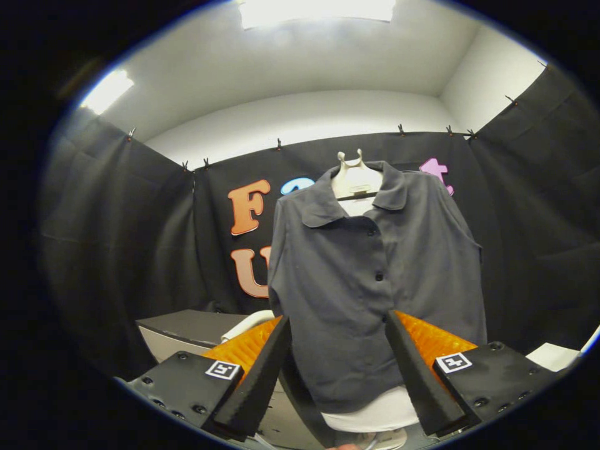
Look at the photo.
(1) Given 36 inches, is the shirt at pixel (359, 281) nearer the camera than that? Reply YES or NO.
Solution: YES
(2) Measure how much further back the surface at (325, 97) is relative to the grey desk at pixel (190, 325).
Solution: Around 40.7 inches
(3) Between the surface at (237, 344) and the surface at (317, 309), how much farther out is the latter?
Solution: Around 11.1 inches
